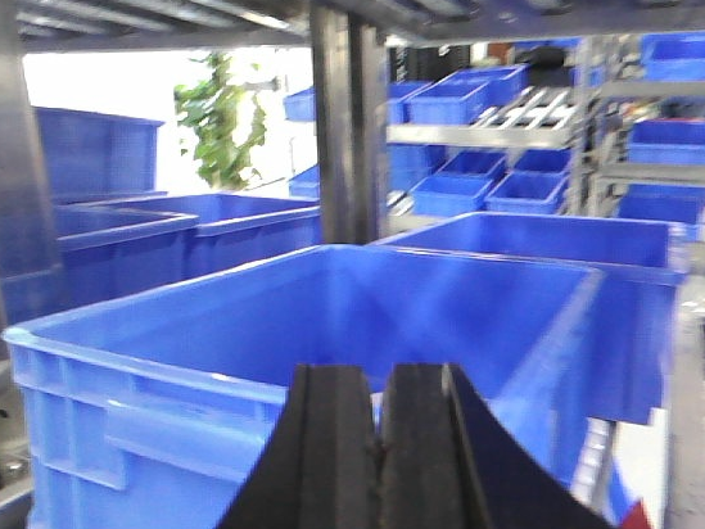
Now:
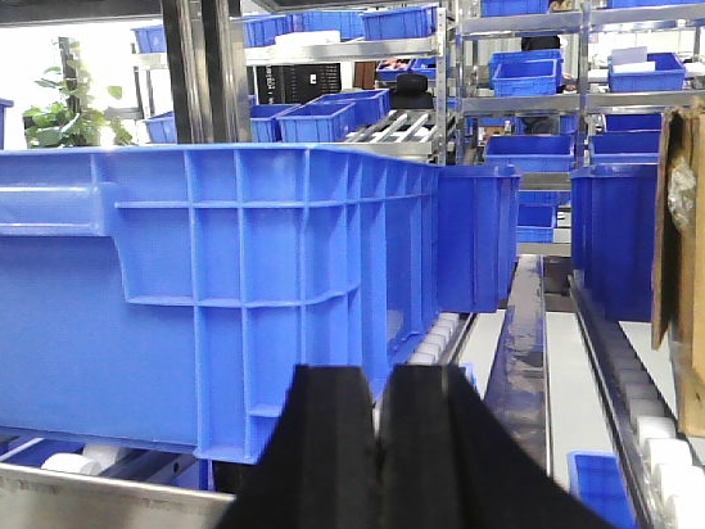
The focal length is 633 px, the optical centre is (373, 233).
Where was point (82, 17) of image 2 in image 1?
[232, 44]
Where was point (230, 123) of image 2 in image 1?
[369, 167]
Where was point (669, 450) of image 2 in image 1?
out of view
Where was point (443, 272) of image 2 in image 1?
[594, 377]
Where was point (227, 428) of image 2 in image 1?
out of view
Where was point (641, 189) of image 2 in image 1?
out of view
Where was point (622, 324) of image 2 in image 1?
out of view
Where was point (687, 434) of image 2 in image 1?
out of view
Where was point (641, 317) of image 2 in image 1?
out of view
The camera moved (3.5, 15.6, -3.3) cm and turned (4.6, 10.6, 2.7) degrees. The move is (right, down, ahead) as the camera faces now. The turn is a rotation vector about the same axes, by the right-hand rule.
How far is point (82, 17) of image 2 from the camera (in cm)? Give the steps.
Match in image 1: (232, 44)
Lens distortion: small
With the camera's turn undone = (232, 44) rotated by (-4.6, -10.6, -2.7) degrees = (99, 98)
Shift in y = 98 − 17 = 81 px
Pixels from centre = 98 − 233 = -135 px
Depth = (focal length × move down − pixels from centre × move ahead) ÷ shift = (633 × 15.6 − (-135) × (-3.3)) ÷ 81 = (9874.8 − 445.5) ÷ 81 = 9429.3 ÷ 81 = 116.4 cm
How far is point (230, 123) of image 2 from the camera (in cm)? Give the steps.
Match in image 1: (369, 167)
Lens distortion: small
With the camera's turn undone = (369, 167) rotated by (-4.6, -10.6, -2.7) degrees = (249, 220)
Shift in y = 220 − 123 = 97 px
Pixels from centre = 220 − 233 = -13 px
Depth = (focal length × move down − pixels from centre × move ahead) ÷ shift = (633 × 15.6 − (-13) × (-3.3)) ÷ 97 = (9874.8 − 42.9) ÷ 97 = 9831.9 ÷ 97 = 101.4 cm
